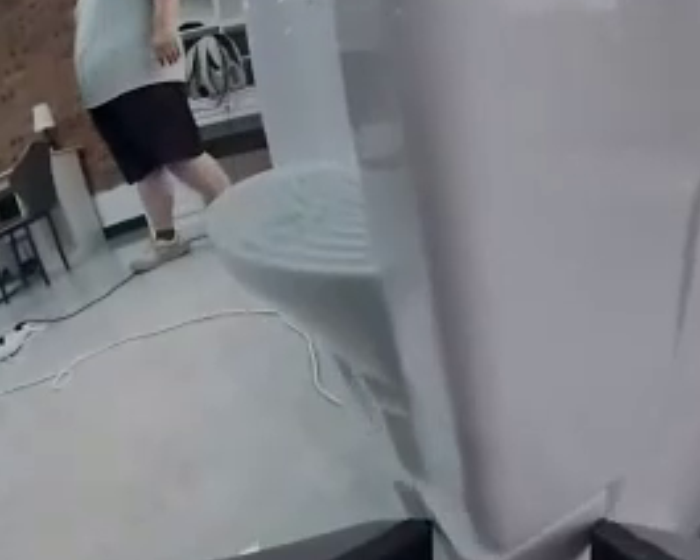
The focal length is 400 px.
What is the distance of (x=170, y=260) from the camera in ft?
6.733

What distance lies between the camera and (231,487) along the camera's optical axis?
63.9 cm

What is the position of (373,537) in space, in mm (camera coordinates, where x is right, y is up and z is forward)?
(2, -56, 80)

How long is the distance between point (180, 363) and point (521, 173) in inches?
44.68

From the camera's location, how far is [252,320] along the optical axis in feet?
3.885

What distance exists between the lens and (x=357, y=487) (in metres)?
0.574

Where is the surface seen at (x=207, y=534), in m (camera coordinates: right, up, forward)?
(-0.240, -0.367, 0.563)

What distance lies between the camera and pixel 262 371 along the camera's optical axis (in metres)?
0.932

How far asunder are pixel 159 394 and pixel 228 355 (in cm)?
18.7

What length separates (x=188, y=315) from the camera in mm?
1340

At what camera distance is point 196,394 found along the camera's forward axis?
0.910 m

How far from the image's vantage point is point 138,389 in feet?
3.279

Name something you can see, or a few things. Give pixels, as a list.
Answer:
- cabinet door [529, 540]
- person [138, 64]

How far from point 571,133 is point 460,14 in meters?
0.025

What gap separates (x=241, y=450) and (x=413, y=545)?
2.312 feet
